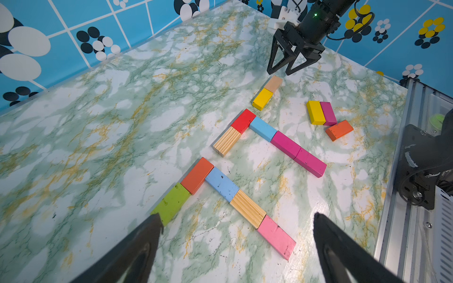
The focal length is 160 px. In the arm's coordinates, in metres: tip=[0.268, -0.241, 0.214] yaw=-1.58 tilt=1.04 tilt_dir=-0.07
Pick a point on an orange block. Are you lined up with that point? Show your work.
Orange block: pixel (194, 179)
Spot straight below the gripper: (221, 234)
Error right in the picture: about -0.054 m
Error up in the picture: about 0.081 m
Picture right, in the arm's axes = (cos(yaw), sin(yaw)) = (cos(-1.58), sin(-1.58)) = (-0.009, -1.000)
Picture up, in the arm's axes = (-sin(yaw), cos(yaw)) = (1.000, -0.009)
Move = error right * picture right + error up * picture up = -0.054 * (-0.009, -1.000) + 0.081 * (1.000, -0.009) = (0.081, 0.053) m
Goal = tip + move = (0.268, -0.241) + (0.081, 0.053) = (0.349, -0.188) m
Distance to move = sqrt(0.081^2 + 0.053^2) = 0.097 m
Lined up (within 0.02 m)? 0.097 >= 0.02, so no
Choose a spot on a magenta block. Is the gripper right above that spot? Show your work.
Magenta block: pixel (282, 142)
Spot straight below the gripper: (221, 234)
Error right in the picture: about 0.124 m
Error up in the picture: about 0.161 m
Picture right, in the arm's axes = (cos(yaw), sin(yaw)) = (cos(-1.58), sin(-1.58)) = (-0.009, -1.000)
Picture up, in the arm's axes = (-sin(yaw), cos(yaw)) = (1.000, -0.009)
Move = error right * picture right + error up * picture up = 0.124 * (-0.009, -1.000) + 0.161 * (1.000, -0.009) = (0.160, -0.125) m
Goal = tip + move = (0.268, -0.241) + (0.160, -0.125) = (0.428, -0.366) m
Distance to move = sqrt(0.160^2 + (-0.125)^2) = 0.203 m
Lined up (within 0.02 m)? 0.203 >= 0.02, so no
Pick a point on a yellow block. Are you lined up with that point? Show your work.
Yellow block: pixel (313, 105)
Spot straight below the gripper: (221, 234)
Error right in the picture: about 0.222 m
Error up in the picture: about 0.264 m
Picture right, in the arm's axes = (cos(yaw), sin(yaw)) = (cos(-1.58), sin(-1.58)) = (-0.009, -1.000)
Picture up, in the arm's axes = (-sin(yaw), cos(yaw)) = (1.000, -0.009)
Move = error right * picture right + error up * picture up = 0.222 * (-0.009, -1.000) + 0.264 * (1.000, -0.009) = (0.262, -0.224) m
Goal = tip + move = (0.268, -0.241) + (0.262, -0.224) = (0.530, -0.465) m
Distance to move = sqrt(0.262^2 + (-0.224)^2) = 0.345 m
Lined up (within 0.02 m)? 0.345 >= 0.02, so no
